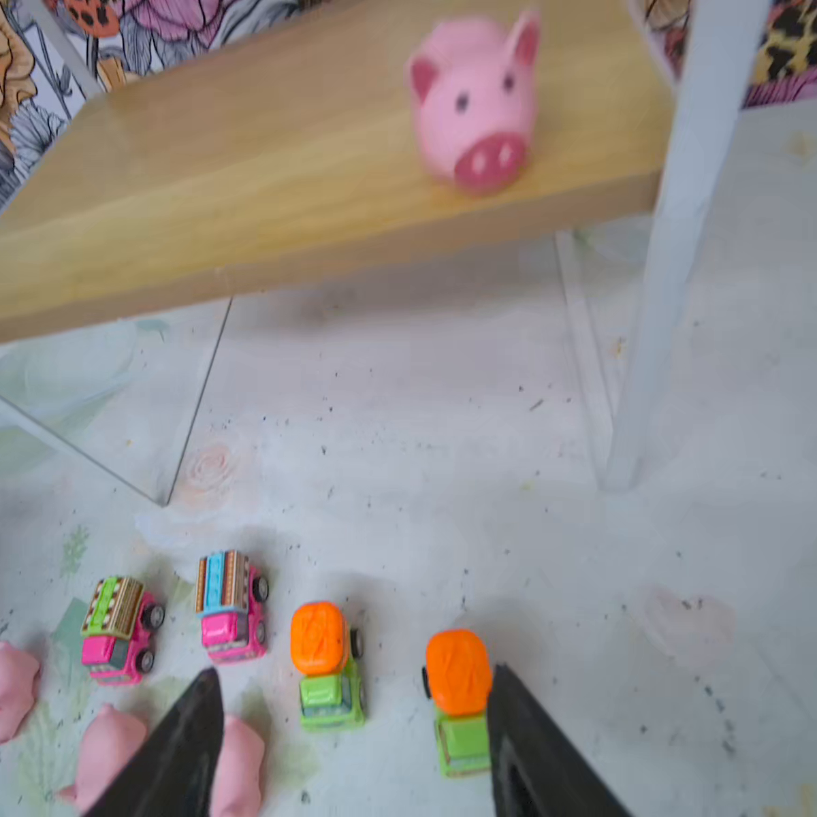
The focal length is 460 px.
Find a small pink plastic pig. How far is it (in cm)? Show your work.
Pixel: (472, 63)
Edges: (413, 110), (535, 99)
Size in pixels = sqrt((535 - 413)^2 + (110 - 99)^2) = 122 px
True size: about 2.9 cm
Depth = focal length * true size / size in pixels = 460 * 2.9 / 122 = 10.9 cm
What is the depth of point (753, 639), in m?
0.188
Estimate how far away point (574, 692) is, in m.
0.198
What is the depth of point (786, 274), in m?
0.264
